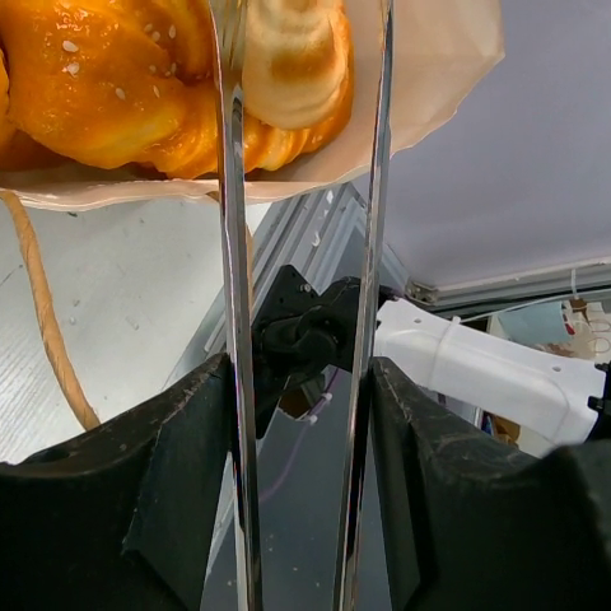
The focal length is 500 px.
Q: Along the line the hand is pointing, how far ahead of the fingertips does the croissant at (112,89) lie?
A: 8.7 centimeters
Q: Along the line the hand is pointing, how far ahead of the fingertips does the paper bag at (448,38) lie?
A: 21.2 centimeters
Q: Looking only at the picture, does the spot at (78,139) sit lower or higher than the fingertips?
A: Higher
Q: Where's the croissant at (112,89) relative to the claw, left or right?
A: Left
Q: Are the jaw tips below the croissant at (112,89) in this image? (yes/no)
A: Yes
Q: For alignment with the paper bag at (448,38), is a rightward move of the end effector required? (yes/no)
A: Yes
